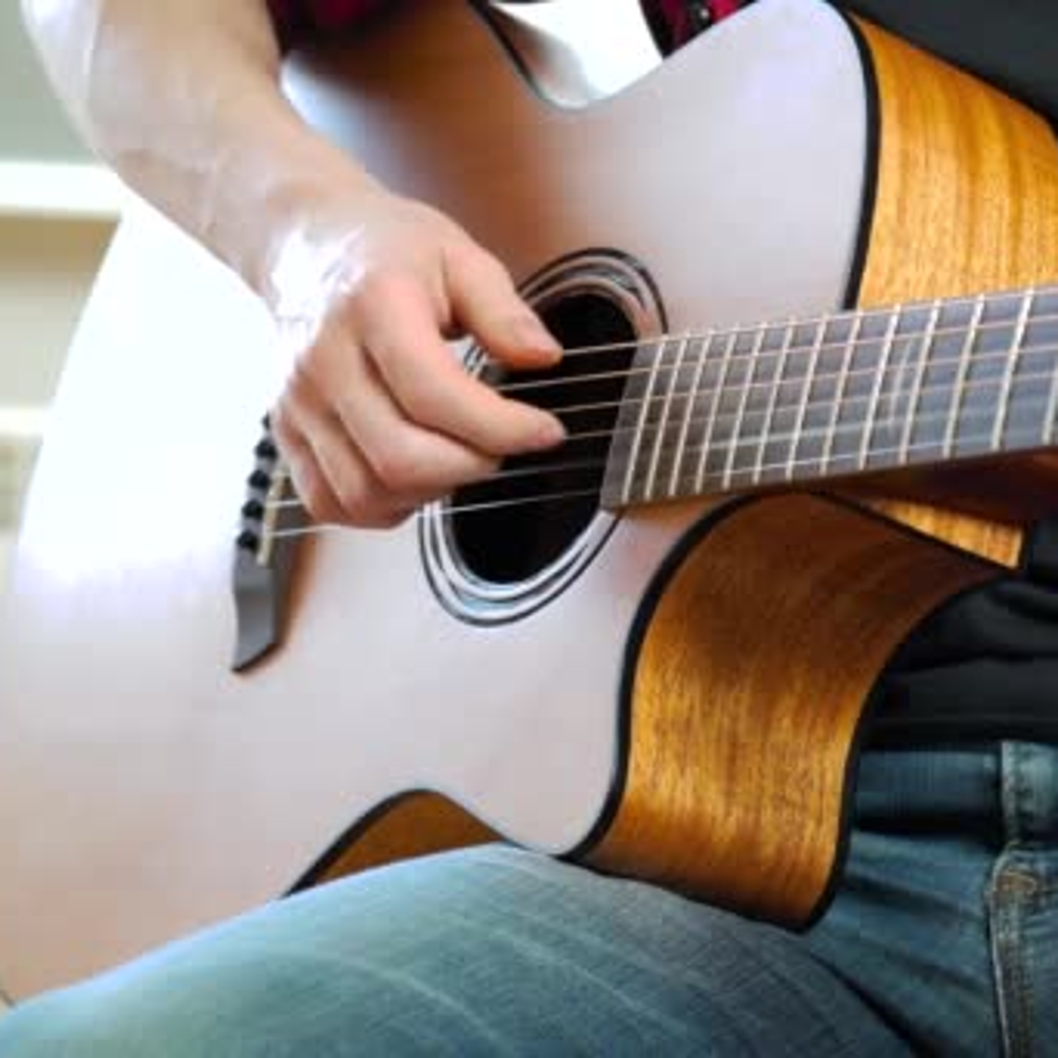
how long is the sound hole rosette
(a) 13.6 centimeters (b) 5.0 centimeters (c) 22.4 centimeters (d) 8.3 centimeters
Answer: a
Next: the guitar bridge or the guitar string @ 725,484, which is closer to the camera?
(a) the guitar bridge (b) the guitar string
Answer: b
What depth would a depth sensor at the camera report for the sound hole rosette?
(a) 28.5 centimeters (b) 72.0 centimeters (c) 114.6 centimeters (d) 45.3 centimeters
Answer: c
